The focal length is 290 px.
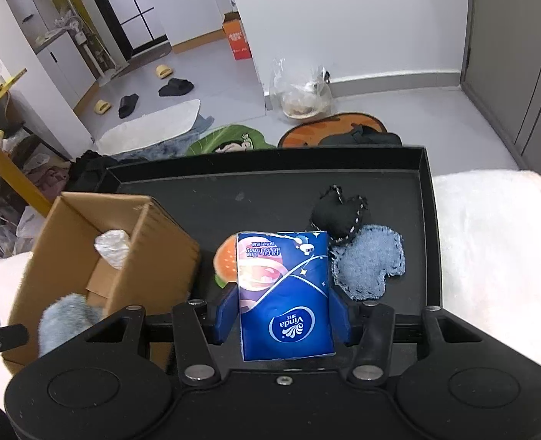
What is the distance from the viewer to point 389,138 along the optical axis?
2.821 feet

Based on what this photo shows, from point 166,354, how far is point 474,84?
1393 mm

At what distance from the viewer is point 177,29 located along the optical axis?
1.846m

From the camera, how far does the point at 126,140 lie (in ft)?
4.524

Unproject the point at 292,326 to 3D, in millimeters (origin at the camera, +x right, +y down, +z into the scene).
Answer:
(10, 51, 130)

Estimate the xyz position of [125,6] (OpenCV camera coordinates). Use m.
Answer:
(-1.455, -2.076, 1.939)

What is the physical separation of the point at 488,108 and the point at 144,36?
2964 mm

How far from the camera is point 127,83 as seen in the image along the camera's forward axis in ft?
6.466

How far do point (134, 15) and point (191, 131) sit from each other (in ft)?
6.755

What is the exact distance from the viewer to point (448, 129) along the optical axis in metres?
0.907

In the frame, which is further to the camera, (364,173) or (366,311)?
(364,173)

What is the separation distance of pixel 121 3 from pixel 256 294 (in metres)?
3.151

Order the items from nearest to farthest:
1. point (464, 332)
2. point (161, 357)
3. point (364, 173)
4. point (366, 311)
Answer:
point (464, 332), point (366, 311), point (161, 357), point (364, 173)

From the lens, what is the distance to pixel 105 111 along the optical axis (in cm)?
174.8

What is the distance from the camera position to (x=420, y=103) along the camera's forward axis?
1.007 meters

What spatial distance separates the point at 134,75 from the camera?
2047 mm

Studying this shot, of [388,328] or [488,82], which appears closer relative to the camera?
[388,328]

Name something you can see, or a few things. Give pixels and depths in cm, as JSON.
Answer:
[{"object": "burger toy", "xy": [225, 263], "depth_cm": 23.9}, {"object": "cardboard box", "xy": [69, 244], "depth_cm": 26.8}, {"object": "black heart", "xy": [337, 213], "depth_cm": 24.2}, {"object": "black tray", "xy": [428, 213], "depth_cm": 22.1}, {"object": "blue tissue pack", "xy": [284, 294], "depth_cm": 13.3}]
